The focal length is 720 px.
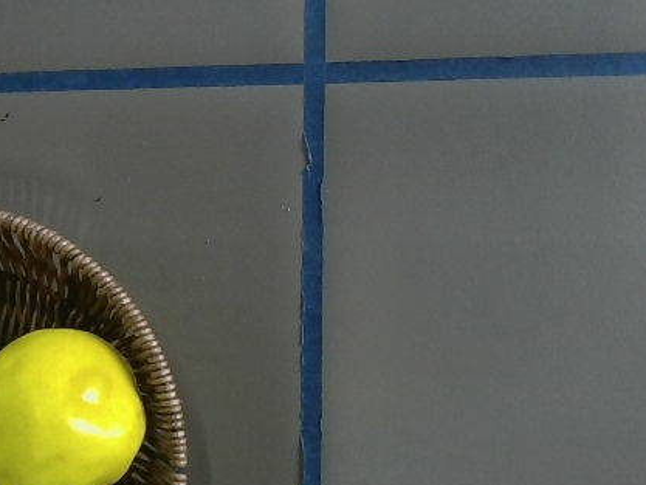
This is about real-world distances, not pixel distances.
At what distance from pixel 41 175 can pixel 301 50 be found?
146 mm

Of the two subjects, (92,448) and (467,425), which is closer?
(92,448)

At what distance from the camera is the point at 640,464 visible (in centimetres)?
33.4

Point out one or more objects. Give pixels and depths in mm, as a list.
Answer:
- rounded yellow fruit [54, 419]: 283 mm

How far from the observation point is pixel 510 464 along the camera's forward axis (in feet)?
1.114

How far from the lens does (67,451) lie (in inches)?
11.13

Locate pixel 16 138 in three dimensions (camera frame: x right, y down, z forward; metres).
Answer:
(-0.157, -0.053, 0.361)

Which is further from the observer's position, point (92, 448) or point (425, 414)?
point (425, 414)

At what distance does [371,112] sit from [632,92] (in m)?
0.118

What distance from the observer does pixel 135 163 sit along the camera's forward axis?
35.5 centimetres

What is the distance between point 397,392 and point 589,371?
89mm

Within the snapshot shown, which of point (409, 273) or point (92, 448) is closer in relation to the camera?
point (92, 448)

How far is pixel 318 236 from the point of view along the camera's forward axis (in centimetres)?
34.7

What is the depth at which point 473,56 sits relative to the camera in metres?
0.337

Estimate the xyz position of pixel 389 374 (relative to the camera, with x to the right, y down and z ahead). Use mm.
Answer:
(32, 63, 345)

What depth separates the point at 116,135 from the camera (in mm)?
356

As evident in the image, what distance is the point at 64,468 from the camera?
0.283 metres

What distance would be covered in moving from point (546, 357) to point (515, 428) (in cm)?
3.7
